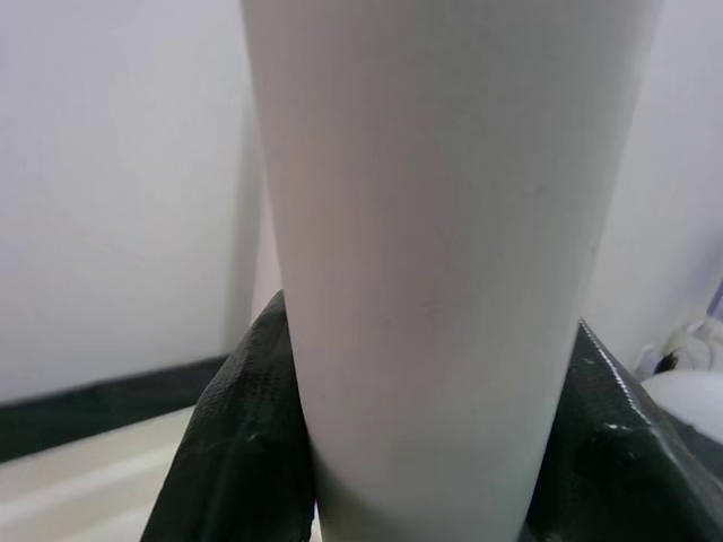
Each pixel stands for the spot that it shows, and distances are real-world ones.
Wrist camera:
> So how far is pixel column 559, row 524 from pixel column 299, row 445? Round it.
4 cm.
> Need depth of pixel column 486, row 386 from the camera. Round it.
5 cm.
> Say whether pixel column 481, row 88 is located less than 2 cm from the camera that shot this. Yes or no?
No.
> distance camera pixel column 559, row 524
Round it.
6 cm.
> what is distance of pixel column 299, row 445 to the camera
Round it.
6 cm.
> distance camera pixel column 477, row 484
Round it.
6 cm.
